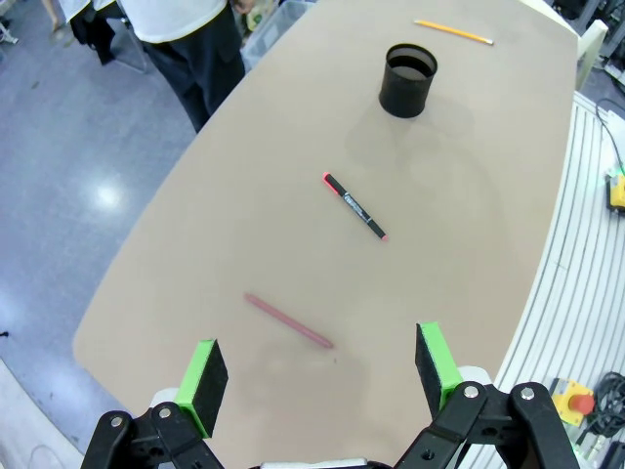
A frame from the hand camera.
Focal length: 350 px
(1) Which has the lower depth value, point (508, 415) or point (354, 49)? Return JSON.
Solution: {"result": "point (508, 415)"}
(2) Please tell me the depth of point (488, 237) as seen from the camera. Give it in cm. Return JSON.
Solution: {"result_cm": 50.0}
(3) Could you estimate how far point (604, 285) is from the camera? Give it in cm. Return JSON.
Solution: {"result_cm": 59.2}
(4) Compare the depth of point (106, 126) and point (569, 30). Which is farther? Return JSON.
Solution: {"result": "point (106, 126)"}
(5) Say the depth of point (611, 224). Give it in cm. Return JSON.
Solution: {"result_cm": 62.6}
